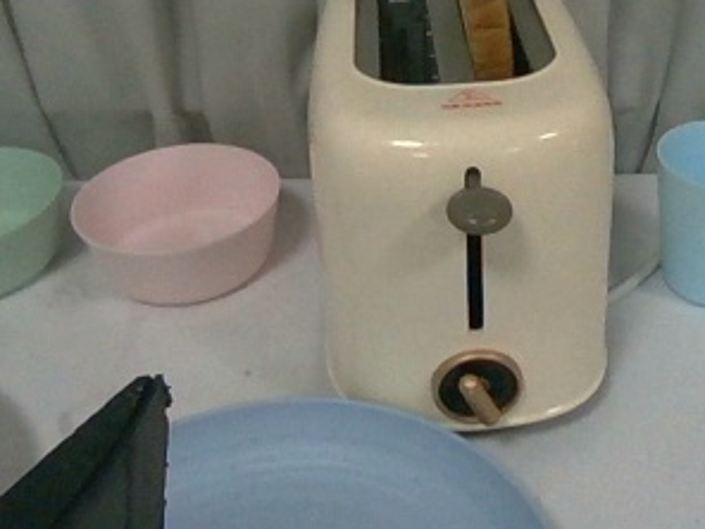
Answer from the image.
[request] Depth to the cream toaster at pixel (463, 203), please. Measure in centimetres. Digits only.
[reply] 35.5
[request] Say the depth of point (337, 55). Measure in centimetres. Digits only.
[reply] 42.1
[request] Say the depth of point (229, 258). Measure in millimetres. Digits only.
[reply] 535
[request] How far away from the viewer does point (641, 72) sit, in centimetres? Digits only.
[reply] 56.3
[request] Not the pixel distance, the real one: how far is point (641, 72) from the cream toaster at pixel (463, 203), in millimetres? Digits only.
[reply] 266
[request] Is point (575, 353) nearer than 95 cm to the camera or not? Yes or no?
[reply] Yes.
